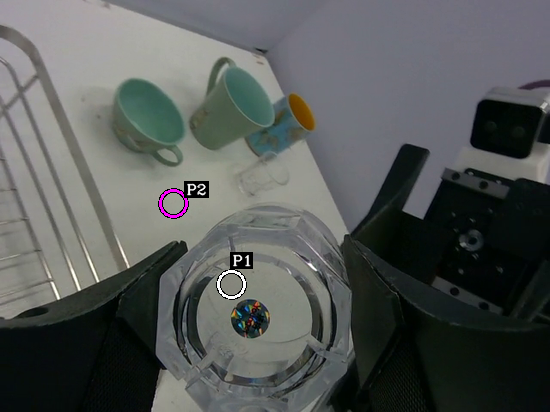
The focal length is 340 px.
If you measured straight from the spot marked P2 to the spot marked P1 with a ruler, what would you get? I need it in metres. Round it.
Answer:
Around 0.34 meters
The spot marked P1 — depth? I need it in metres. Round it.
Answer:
Around 0.14 meters
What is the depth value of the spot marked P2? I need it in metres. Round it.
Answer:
Around 0.46 meters
